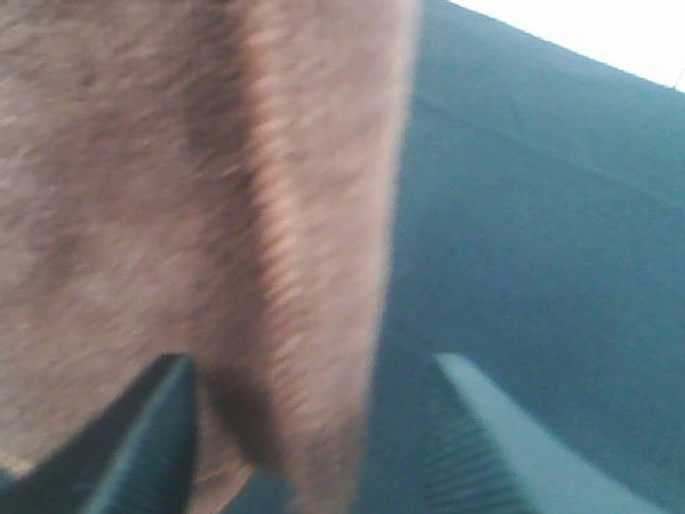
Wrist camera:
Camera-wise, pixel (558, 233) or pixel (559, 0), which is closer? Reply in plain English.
Between pixel (558, 233) and pixel (559, 0), the one more in the foreground is pixel (558, 233).
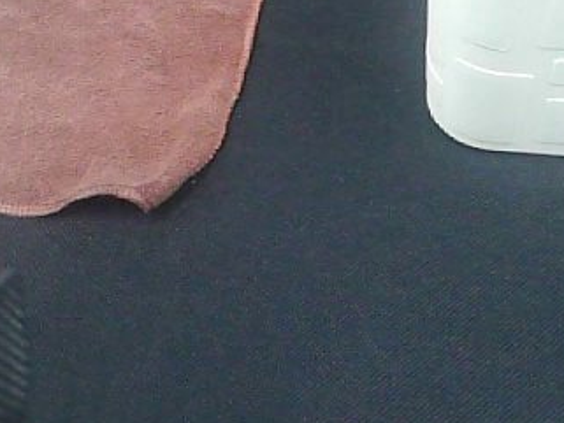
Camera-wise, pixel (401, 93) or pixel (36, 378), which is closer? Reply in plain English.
Between pixel (401, 93) and pixel (36, 378), the one more in the foreground is pixel (36, 378).
